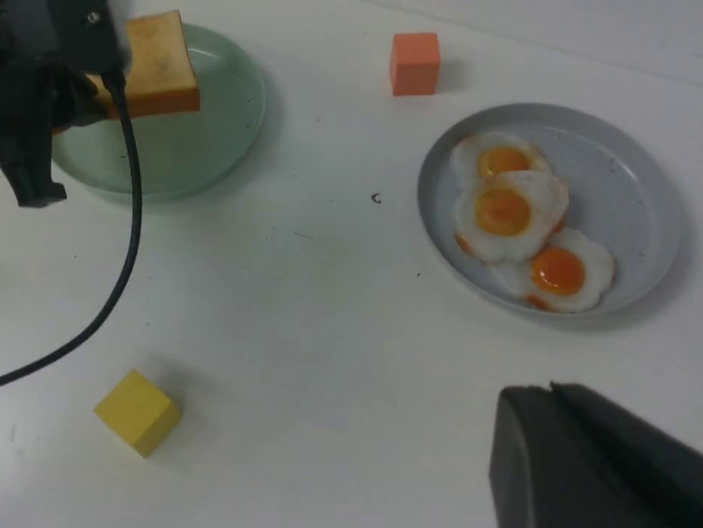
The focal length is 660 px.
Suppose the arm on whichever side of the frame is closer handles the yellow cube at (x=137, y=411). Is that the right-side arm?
No
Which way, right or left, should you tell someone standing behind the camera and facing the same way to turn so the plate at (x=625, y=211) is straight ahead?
Right
